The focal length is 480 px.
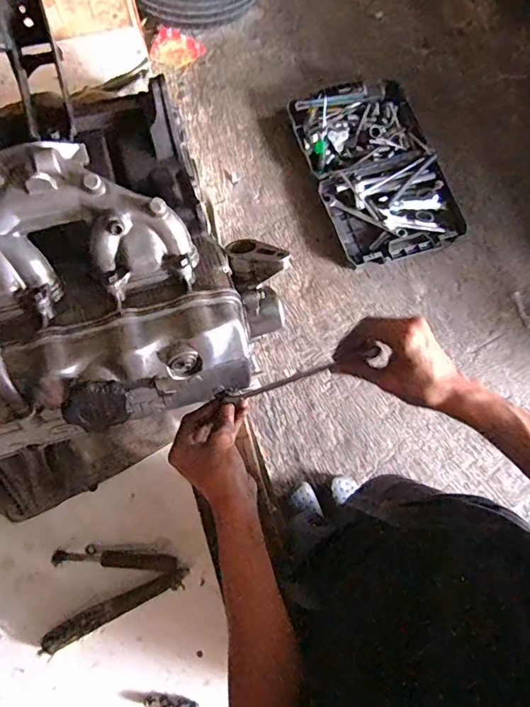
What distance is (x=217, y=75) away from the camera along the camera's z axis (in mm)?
1627

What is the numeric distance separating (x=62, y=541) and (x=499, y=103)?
1.902 meters

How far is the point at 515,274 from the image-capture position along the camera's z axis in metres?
1.539

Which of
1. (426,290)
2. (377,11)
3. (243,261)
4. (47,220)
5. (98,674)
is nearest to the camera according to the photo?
(47,220)

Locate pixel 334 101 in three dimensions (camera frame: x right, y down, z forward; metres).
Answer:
(0.228, -0.823, 1.563)

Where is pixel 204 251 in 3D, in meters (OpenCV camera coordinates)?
(-0.066, -0.111, 0.523)

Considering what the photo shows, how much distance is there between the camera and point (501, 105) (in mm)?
1698

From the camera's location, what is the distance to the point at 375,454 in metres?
1.380

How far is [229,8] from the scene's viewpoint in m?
1.589

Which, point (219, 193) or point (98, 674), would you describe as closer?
point (98, 674)

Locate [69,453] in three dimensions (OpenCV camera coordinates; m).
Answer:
(-0.274, 0.140, 0.670)

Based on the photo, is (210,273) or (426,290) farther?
(426,290)

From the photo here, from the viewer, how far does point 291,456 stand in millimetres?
1375

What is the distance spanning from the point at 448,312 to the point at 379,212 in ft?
1.266

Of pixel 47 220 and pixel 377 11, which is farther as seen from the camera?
pixel 377 11

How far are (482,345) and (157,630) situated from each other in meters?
1.255

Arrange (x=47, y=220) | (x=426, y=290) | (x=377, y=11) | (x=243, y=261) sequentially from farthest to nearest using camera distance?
1. (x=377, y=11)
2. (x=426, y=290)
3. (x=243, y=261)
4. (x=47, y=220)

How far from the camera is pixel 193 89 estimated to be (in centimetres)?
160.6

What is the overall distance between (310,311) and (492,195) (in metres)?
0.755

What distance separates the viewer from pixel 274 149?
157.6 cm

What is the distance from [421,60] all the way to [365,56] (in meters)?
0.198

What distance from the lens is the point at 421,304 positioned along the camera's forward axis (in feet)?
4.975

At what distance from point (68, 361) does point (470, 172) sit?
5.503 feet
